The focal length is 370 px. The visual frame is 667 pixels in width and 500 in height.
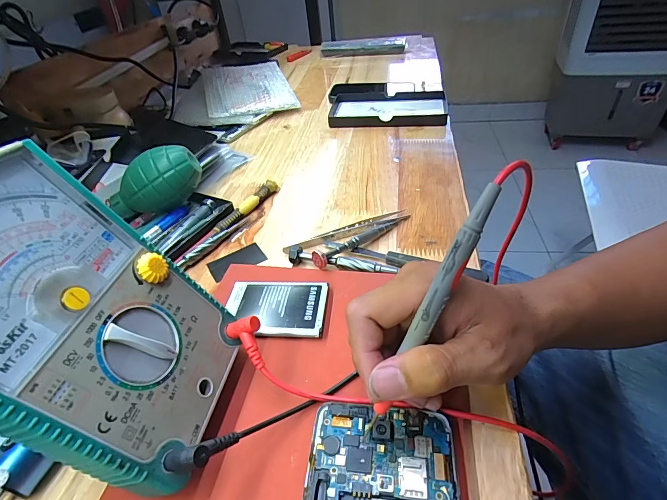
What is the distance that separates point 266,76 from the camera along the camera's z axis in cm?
70.4

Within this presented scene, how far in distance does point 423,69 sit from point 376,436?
38.40 inches

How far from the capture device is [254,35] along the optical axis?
203.1 centimetres

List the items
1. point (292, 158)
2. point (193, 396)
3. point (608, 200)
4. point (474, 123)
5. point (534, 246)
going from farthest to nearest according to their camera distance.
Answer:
point (474, 123)
point (534, 246)
point (608, 200)
point (292, 158)
point (193, 396)

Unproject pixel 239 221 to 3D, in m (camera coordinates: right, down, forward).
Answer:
(-0.102, -0.031, 0.401)

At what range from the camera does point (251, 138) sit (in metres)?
0.575

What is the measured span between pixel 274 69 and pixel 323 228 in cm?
49.4

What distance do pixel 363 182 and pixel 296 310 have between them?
0.700 ft

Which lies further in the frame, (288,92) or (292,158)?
(288,92)

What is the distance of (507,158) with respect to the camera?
6.895 feet

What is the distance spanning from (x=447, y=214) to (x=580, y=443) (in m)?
0.270

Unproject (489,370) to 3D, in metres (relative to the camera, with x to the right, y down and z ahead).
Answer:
(0.075, 0.057, 0.177)

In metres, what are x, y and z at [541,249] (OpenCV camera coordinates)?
(0.783, -0.001, 1.393)

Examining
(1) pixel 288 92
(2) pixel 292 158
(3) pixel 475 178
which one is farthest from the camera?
(3) pixel 475 178

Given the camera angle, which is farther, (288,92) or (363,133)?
(288,92)

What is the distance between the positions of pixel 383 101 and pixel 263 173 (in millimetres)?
277

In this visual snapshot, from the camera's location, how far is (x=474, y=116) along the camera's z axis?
2.288m

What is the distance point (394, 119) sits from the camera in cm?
55.1

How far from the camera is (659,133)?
75.29 inches

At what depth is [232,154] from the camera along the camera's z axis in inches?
19.56

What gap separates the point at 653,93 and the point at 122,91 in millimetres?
2263

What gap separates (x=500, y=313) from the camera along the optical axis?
0.195 m

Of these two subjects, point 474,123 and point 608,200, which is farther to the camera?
point 474,123
